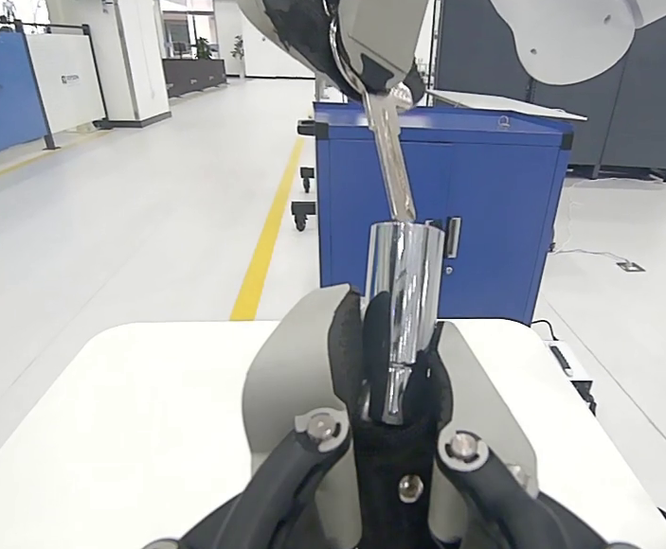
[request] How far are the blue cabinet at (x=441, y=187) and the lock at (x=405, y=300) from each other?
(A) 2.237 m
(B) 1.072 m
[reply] B
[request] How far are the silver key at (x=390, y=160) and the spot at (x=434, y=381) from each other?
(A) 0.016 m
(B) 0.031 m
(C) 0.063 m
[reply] C
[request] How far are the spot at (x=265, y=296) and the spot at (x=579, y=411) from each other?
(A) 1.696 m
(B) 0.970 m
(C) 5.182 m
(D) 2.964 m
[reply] A
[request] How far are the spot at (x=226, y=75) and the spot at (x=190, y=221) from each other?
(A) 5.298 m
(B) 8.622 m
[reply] A
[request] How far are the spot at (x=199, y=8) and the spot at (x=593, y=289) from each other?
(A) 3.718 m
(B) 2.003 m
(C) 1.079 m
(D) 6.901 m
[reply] D
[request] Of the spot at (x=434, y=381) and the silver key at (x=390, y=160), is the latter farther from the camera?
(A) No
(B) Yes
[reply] B
